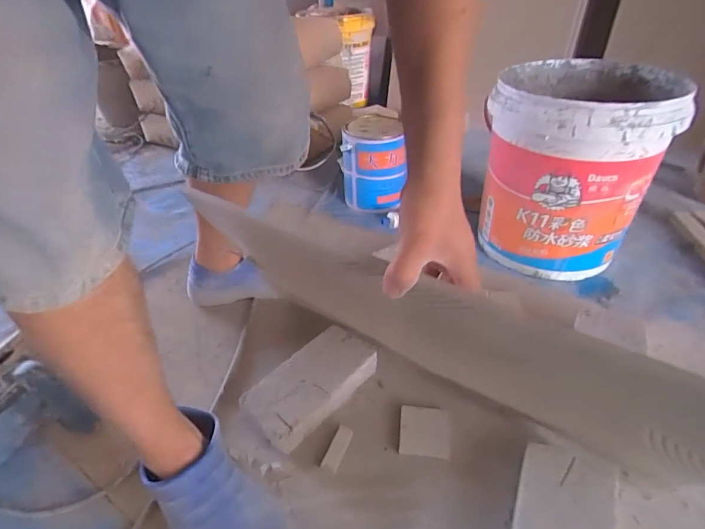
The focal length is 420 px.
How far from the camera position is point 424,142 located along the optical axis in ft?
1.18

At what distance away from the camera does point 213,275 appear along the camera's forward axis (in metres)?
0.78

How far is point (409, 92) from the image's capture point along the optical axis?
0.37 meters

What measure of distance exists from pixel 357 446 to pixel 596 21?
4.230ft

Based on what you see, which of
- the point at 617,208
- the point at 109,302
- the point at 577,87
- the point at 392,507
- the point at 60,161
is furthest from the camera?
the point at 577,87

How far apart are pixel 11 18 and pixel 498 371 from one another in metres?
0.52

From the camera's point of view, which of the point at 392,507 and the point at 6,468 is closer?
the point at 392,507

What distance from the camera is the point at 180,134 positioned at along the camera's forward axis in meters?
0.51

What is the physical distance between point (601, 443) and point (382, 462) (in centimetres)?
25.7

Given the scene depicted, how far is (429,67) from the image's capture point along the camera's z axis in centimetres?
34.7

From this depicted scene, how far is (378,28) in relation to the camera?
1684 mm

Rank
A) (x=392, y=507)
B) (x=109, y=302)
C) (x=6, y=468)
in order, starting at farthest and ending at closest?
(x=6, y=468) > (x=392, y=507) > (x=109, y=302)

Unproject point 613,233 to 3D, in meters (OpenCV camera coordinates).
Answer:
(0.455, -0.054, 0.743)

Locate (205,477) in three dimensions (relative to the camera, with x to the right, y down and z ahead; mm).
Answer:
(-154, 223, 435)

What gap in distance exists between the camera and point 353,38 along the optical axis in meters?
1.53

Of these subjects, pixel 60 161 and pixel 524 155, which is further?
pixel 524 155

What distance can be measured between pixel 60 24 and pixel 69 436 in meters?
0.54

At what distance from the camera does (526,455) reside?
1.704ft

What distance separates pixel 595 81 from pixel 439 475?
77.0 centimetres

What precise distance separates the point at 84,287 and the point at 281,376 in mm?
331

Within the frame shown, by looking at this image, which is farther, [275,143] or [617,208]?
[617,208]

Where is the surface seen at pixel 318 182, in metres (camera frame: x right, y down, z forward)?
(-0.091, -0.221, 1.132)

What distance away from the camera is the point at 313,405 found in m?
0.56
